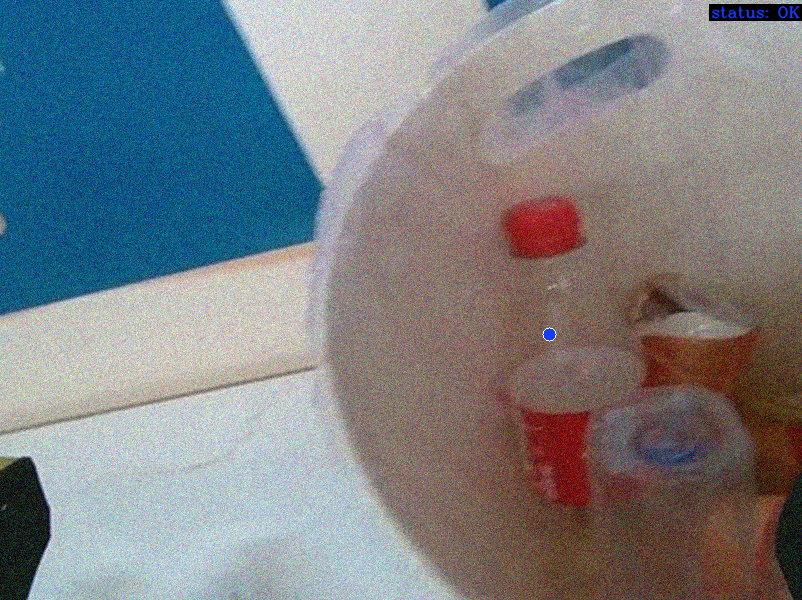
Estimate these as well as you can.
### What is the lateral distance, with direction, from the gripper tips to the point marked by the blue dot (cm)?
Right 6.0cm.

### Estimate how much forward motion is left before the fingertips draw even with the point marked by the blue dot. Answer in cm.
20.1cm.

